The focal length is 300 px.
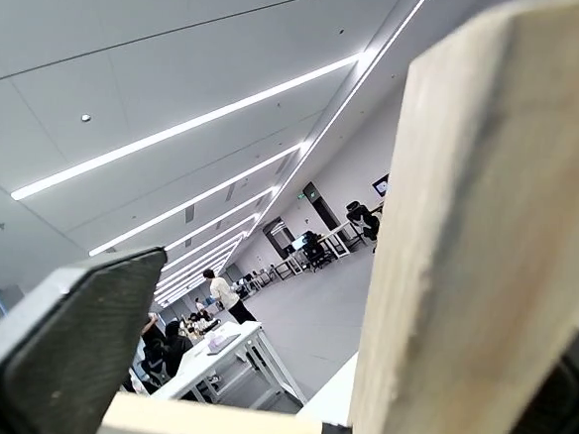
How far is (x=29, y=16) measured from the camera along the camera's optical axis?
149.5 cm

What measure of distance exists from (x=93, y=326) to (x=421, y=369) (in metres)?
0.070

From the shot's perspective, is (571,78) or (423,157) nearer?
(571,78)

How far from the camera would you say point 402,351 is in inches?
2.45

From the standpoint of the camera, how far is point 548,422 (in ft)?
0.161

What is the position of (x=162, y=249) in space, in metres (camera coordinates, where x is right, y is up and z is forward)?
(-0.038, -0.010, 0.091)

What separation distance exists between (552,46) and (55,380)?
0.095 meters

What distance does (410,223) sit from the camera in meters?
0.064

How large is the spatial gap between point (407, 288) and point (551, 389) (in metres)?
0.028

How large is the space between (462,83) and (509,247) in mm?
28

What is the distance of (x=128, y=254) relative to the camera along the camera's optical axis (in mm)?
79

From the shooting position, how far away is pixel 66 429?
0.057 m

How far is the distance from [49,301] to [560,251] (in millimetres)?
91

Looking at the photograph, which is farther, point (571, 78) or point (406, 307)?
point (406, 307)

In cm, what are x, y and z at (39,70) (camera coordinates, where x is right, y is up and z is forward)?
(-139.1, 81.1, 173.8)

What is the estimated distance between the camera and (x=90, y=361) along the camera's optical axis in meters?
0.064

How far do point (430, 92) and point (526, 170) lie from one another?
2.5 centimetres

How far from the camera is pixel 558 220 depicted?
0.047 metres

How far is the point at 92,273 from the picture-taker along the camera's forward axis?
0.211 feet

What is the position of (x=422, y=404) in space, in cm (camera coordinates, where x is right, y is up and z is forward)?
(2.9, -4.1, 6.3)
